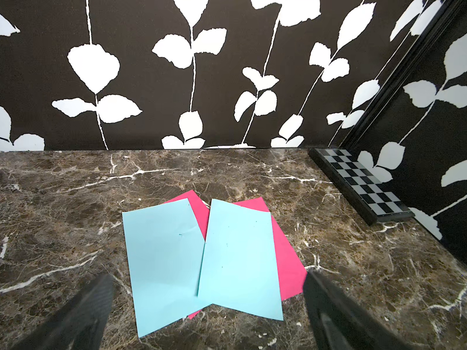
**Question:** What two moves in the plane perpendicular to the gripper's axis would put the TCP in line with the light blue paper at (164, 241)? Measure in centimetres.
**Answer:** 8.1 centimetres to the left, 20.9 centimetres down.

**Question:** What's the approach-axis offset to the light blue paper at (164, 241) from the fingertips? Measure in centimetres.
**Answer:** 22.8 centimetres.

